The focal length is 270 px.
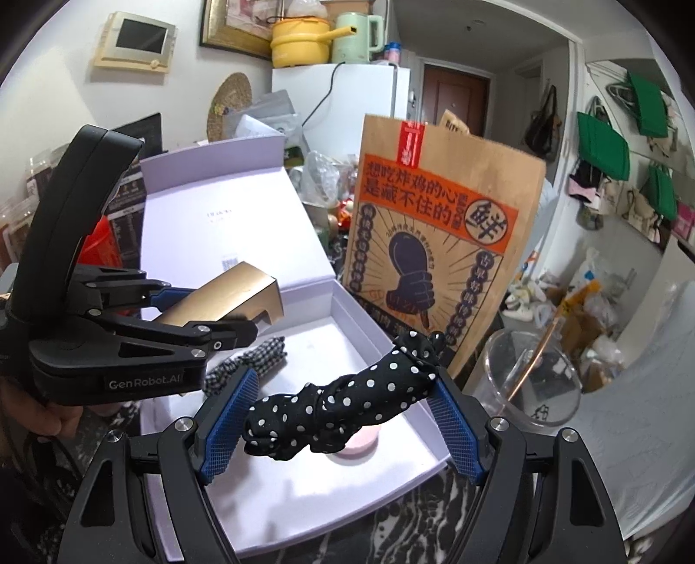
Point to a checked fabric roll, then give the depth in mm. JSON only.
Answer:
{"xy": [269, 353], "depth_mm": 245}

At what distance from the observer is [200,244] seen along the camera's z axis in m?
0.279

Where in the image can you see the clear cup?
(534, 382)

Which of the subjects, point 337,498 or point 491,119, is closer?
point 337,498

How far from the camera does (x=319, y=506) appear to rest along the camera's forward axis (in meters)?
0.157

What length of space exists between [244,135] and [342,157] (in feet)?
1.302

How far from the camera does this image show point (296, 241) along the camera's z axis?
31.2cm

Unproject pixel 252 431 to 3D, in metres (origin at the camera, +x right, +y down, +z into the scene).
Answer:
(-0.036, 0.054, 0.093)

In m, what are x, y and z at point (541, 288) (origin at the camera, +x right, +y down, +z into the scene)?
(1.428, -0.057, 1.538)

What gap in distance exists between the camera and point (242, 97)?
0.540 m

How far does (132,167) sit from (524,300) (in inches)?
77.78

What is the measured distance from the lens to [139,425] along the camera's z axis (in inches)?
7.40

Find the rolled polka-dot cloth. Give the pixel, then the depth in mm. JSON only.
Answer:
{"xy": [343, 404], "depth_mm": 92}

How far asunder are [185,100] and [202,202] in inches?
20.76

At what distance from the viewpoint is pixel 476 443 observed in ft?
0.213

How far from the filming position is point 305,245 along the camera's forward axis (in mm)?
312

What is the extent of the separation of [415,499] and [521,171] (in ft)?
0.837

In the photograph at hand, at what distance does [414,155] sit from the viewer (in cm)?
18.3

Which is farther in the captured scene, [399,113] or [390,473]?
[399,113]
